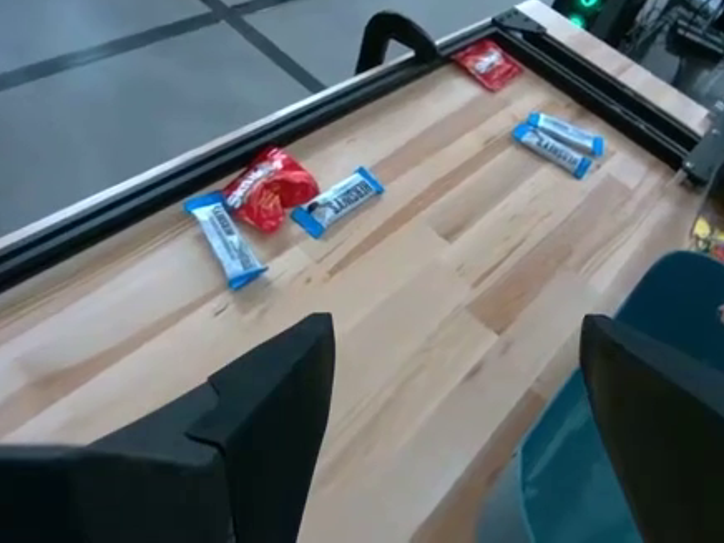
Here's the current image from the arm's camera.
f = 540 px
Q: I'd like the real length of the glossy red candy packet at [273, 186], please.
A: 7.4 cm.
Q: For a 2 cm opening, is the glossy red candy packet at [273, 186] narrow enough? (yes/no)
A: No.
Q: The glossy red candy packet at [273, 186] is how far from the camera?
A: 47.2 cm.
